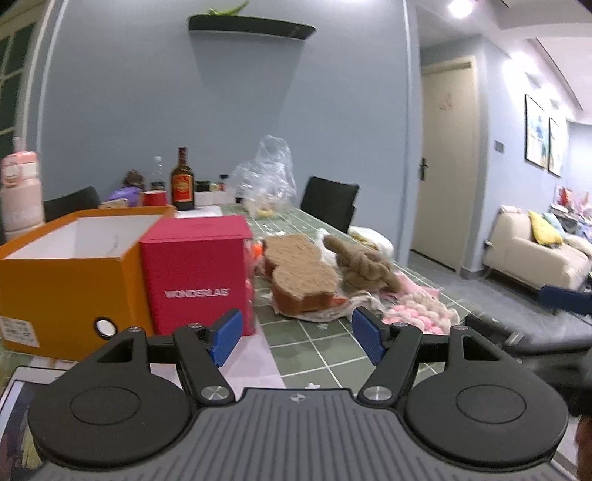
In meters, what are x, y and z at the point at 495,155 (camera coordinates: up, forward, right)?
(0.838, 1.927, 1.802)

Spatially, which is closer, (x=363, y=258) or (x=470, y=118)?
(x=363, y=258)

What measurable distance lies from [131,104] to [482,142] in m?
2.598

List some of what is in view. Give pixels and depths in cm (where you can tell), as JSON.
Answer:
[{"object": "red label", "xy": [182, 183], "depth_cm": 98.0}, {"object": "open orange box", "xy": [70, 274], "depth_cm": 18.2}, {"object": "black chair", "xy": [329, 202], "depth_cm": 95.8}, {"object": "red cup", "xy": [154, 198], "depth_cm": 85.9}, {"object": "crumpled clear plastic bag", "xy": [266, 174]}, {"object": "crumpled pale cloth", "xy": [333, 311], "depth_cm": 32.6}]

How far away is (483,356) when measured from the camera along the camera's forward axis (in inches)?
2.85

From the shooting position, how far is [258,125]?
1.176 meters

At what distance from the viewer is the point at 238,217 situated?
14.17 inches

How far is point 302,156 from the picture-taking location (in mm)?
1297

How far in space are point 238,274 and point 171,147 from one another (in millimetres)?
1046

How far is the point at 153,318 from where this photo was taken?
0.879ft

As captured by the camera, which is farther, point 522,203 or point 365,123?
point 522,203

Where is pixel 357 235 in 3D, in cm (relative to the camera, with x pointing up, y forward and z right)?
(5.1, 119.1, 26.8)

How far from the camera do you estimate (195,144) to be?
1.107 meters

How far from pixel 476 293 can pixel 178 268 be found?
2382 millimetres

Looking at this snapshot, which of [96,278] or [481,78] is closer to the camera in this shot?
[96,278]

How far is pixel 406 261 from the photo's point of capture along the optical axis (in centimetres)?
174.7

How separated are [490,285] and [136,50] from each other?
3088 mm

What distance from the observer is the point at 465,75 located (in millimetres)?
1904
